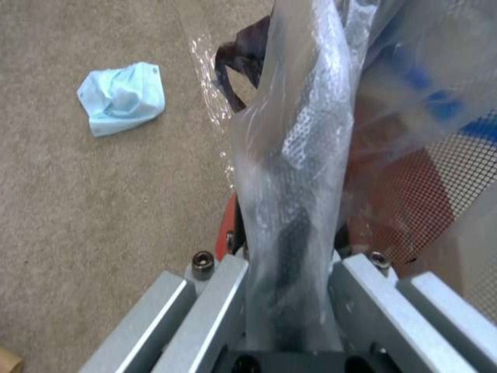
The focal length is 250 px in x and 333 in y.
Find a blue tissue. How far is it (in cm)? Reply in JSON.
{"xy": [123, 98], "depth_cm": 36.1}
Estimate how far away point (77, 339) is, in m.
0.315
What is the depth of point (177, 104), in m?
0.410
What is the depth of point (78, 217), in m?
0.351
